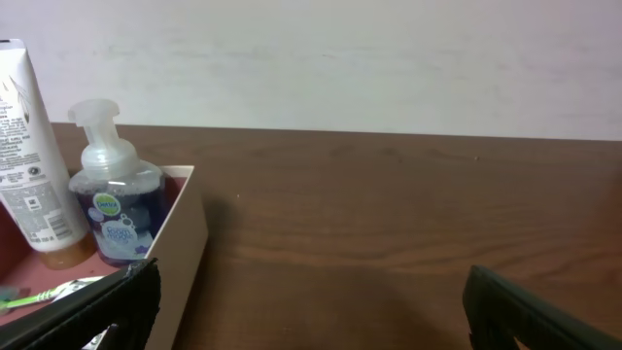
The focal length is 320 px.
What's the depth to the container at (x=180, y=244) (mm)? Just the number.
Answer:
265
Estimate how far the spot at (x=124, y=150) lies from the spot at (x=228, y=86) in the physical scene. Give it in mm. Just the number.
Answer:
347
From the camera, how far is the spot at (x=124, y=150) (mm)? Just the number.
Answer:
266
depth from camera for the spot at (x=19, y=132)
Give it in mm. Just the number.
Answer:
250
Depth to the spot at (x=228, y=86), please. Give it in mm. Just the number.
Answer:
582
